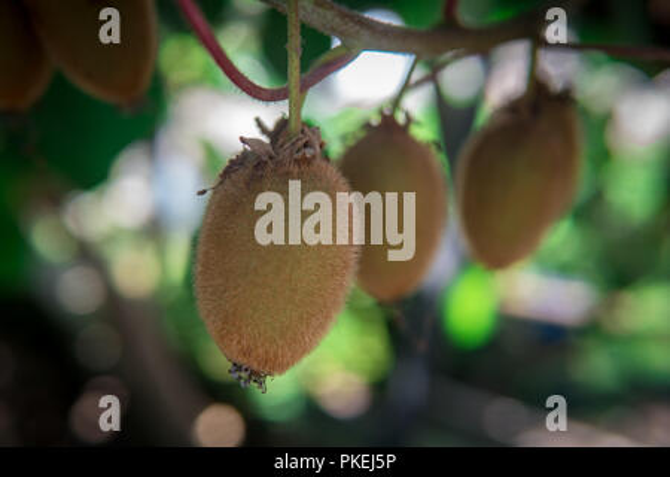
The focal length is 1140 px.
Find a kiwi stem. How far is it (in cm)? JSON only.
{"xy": [404, 87], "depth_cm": 35.9}
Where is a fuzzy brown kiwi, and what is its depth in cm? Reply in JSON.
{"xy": [270, 276], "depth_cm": 29.7}
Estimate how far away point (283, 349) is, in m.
0.299
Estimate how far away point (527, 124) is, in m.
0.397
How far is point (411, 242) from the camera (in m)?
0.366
